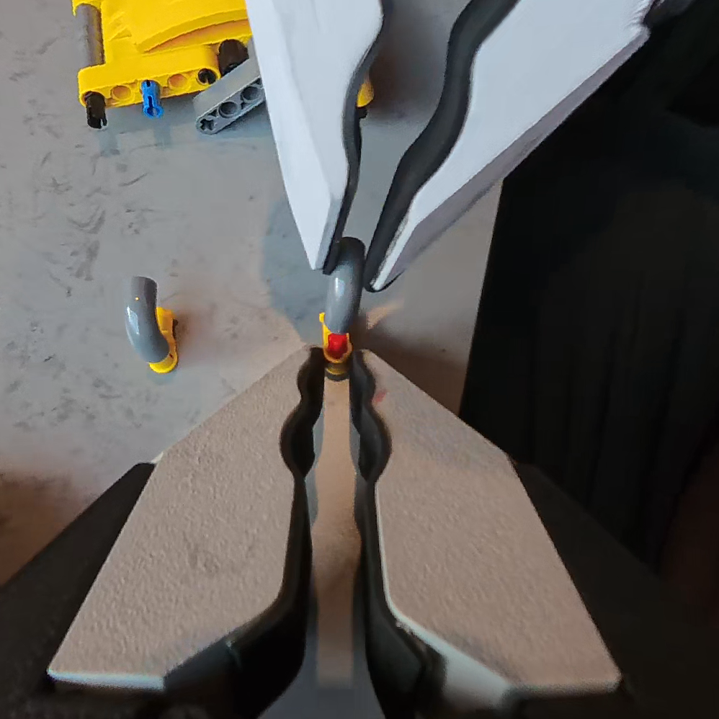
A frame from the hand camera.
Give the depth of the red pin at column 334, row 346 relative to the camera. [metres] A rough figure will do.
Depth: 0.14m.
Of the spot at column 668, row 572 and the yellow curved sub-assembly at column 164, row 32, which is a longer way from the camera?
The spot at column 668, row 572 is further away.
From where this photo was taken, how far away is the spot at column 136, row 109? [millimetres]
179mm.
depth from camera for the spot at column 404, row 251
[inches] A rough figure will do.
Roughly 5in.
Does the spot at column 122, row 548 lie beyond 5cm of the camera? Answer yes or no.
yes
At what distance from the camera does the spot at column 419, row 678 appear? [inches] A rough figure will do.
Close to 3in.
